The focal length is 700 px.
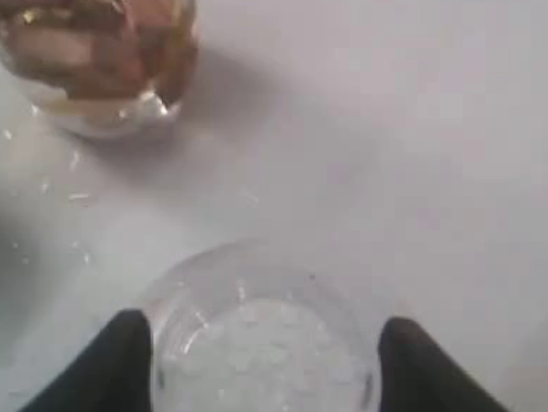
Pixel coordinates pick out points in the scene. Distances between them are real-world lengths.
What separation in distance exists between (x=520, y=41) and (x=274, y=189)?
127 mm

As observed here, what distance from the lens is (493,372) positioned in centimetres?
23.8

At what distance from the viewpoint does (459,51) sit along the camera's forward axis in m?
0.30

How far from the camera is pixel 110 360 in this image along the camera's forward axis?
9.5 centimetres

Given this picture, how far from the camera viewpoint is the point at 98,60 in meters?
0.23

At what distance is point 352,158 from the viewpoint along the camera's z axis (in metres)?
0.28

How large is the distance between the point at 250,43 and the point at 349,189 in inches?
3.32

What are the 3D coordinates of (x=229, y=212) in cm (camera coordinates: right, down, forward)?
(-1.7, 0.2, 26.9)

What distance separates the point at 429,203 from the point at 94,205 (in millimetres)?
129

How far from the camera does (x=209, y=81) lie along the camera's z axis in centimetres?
29.9

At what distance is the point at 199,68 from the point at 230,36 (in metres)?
0.02

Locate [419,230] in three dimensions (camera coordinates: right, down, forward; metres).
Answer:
(0.054, 0.009, 0.264)

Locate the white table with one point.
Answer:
(17, 202)

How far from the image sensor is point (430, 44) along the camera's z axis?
1.001ft

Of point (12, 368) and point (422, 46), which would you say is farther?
point (422, 46)

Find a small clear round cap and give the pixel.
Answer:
(261,389)

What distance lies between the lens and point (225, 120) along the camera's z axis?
0.29m

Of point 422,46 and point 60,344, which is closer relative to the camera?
point 60,344
